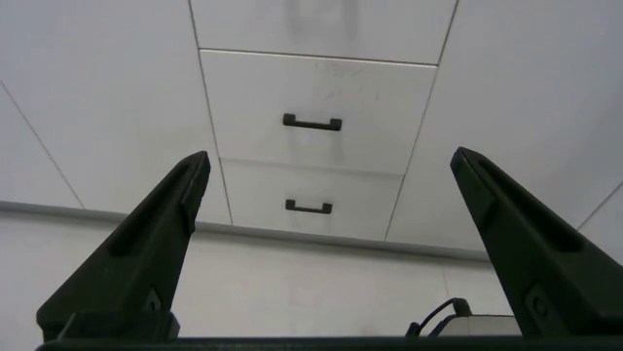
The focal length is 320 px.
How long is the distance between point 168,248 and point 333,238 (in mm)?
752

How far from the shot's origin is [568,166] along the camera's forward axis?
572 millimetres

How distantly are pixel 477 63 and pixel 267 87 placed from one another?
0.326 meters

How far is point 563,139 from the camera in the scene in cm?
53.8

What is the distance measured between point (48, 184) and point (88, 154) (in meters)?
0.176

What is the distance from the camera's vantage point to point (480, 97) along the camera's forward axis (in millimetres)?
505

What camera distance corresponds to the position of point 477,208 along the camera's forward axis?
112mm

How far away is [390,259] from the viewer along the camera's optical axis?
2.706ft

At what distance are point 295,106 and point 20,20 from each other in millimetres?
449

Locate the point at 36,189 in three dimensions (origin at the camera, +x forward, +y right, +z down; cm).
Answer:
(75.8, -64.9, 1.8)

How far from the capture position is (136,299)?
0.236 feet

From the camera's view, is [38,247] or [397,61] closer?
[397,61]

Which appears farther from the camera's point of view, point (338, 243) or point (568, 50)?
point (338, 243)

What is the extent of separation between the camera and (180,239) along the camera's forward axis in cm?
10.0

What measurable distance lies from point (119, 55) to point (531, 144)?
0.713 meters

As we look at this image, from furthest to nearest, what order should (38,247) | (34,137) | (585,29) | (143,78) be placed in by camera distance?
(38,247) > (34,137) > (143,78) > (585,29)

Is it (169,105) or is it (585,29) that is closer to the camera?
(585,29)

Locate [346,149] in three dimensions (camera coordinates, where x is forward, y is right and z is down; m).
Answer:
(0.593, 0.068, -0.059)

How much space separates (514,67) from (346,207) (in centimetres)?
38.8

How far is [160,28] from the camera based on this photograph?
0.486 metres

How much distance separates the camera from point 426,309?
0.741 meters

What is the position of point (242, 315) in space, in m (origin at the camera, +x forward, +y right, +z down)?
(0.722, -0.150, 0.302)

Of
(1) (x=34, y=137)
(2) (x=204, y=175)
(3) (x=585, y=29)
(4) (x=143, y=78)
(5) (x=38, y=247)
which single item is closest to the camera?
(2) (x=204, y=175)
